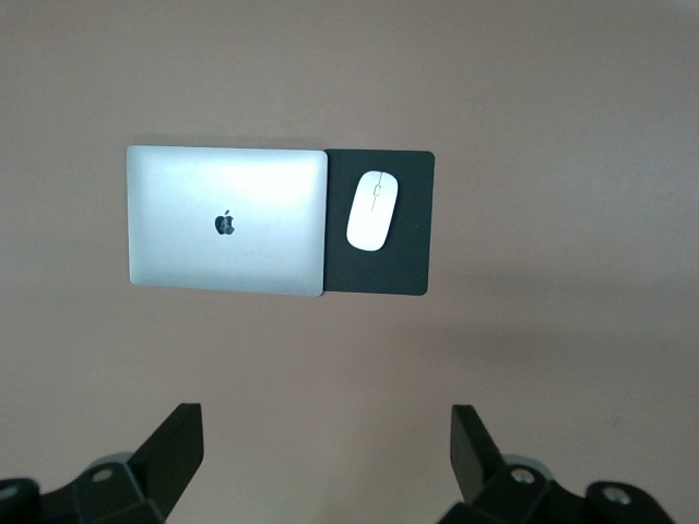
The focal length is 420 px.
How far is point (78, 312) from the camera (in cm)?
67.5
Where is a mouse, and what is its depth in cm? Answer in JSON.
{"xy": [377, 188], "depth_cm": 60.3}
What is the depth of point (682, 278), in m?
0.593
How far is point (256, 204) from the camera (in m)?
0.619
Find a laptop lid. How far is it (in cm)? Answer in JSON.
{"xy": [224, 218], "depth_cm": 62.7}
